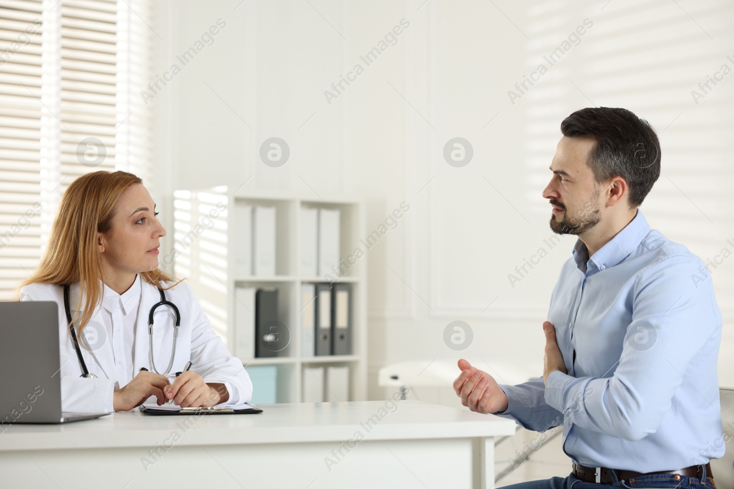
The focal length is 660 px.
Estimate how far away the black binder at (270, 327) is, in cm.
372.5
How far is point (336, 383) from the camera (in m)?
3.955
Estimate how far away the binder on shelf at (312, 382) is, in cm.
386.7
